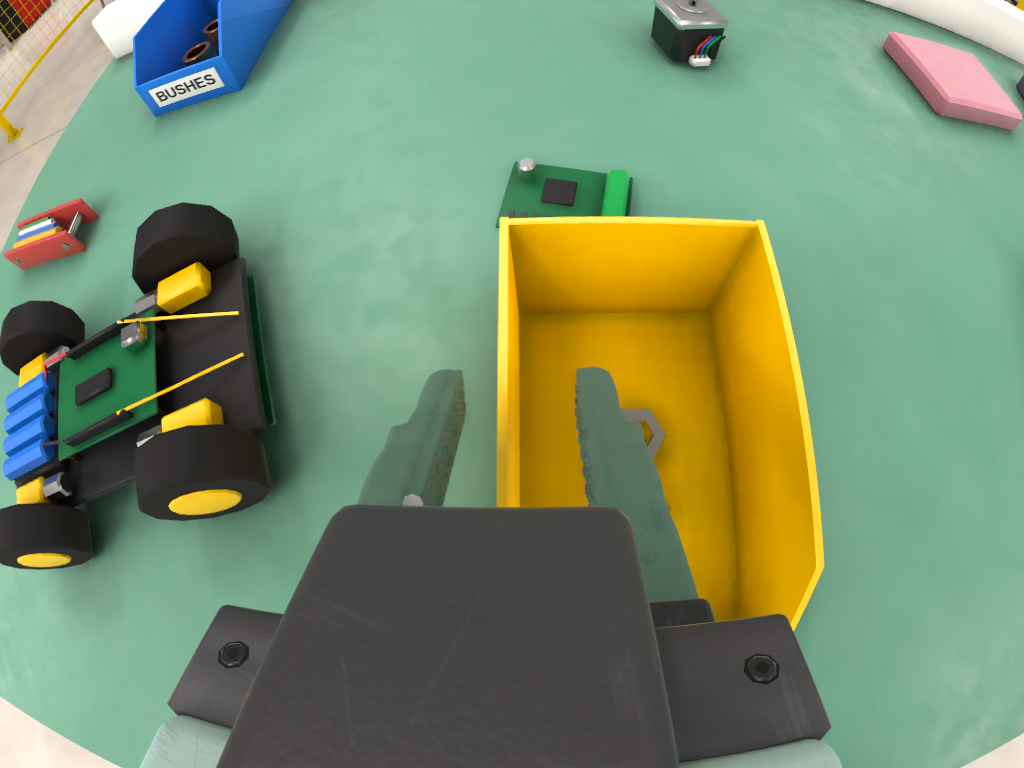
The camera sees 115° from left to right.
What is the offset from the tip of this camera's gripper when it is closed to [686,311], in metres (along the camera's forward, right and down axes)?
(0.069, 0.082, -0.038)

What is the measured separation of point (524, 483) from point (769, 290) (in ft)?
0.41

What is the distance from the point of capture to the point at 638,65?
311mm

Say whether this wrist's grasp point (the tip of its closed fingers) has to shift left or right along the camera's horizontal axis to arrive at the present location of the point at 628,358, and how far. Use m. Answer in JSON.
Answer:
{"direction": "right", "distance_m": 0.051}

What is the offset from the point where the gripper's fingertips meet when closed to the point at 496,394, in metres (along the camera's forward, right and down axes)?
(0.066, -0.010, 0.002)

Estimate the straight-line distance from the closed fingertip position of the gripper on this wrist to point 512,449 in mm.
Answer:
20

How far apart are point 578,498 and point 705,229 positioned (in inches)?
4.76

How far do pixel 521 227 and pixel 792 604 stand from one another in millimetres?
162

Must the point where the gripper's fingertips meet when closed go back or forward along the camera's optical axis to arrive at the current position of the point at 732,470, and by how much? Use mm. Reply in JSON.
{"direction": "forward", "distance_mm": 40}

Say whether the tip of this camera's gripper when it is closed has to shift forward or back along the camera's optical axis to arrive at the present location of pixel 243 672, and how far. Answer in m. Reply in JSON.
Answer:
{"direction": "back", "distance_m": 0.117}

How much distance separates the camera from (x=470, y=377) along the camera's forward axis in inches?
9.37

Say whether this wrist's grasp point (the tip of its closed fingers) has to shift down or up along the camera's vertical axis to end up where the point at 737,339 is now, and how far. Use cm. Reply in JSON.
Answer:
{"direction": "up", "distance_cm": 2.1}

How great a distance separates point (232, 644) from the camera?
5.5 cm

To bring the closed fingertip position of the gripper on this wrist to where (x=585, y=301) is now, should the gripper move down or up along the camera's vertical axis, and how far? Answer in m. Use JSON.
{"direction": "up", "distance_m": 0.040}

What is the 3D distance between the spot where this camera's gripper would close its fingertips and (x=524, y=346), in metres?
0.07

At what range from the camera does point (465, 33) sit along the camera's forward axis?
1.103 ft

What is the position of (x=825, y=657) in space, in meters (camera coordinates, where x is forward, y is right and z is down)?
(0.181, 0.144, 0.126)

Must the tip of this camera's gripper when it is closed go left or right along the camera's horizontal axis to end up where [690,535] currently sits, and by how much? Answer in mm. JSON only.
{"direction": "right", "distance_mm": 74}

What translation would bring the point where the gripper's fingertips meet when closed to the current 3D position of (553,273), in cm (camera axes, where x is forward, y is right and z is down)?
(4.0, 1.5, -4.8)

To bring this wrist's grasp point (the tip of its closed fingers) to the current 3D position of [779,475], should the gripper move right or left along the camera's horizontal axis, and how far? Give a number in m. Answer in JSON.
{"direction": "right", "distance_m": 0.091}
